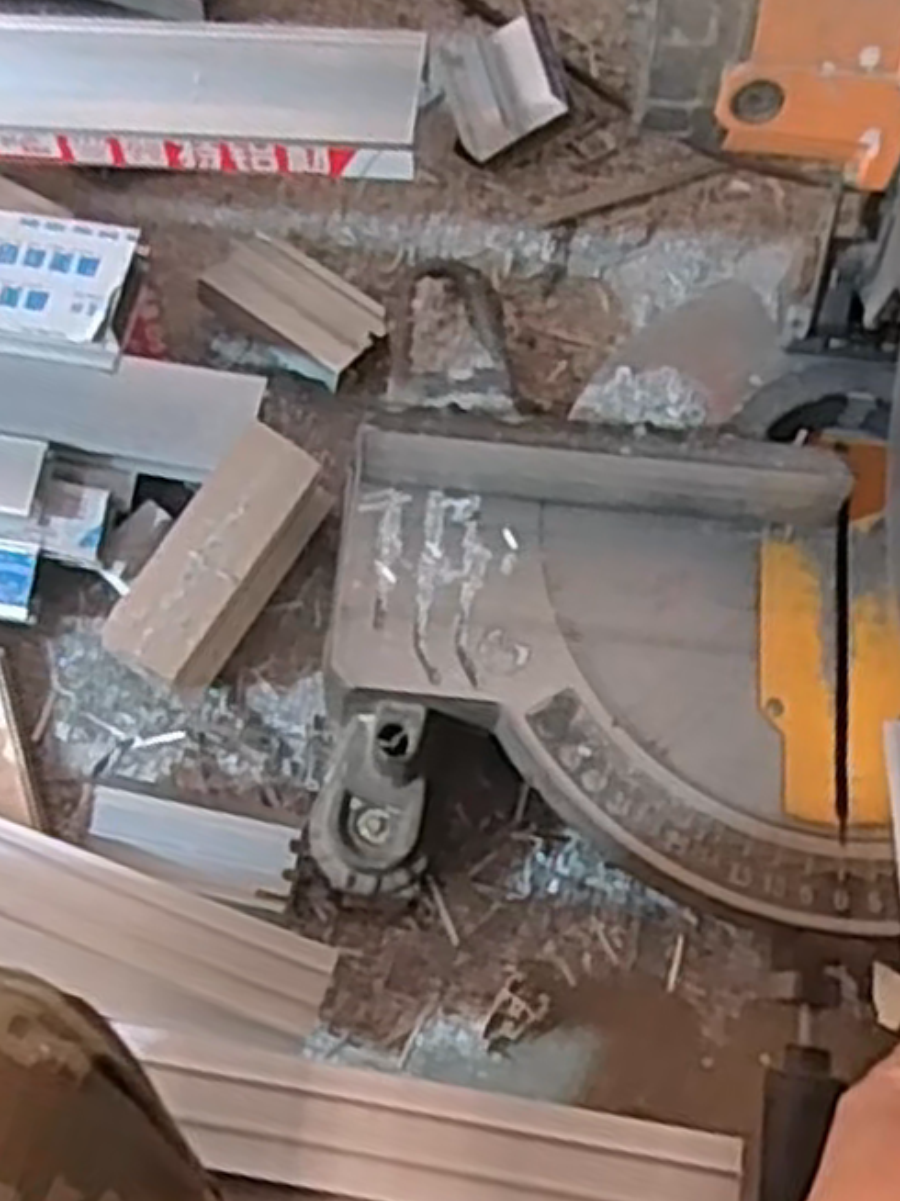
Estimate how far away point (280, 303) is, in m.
0.835
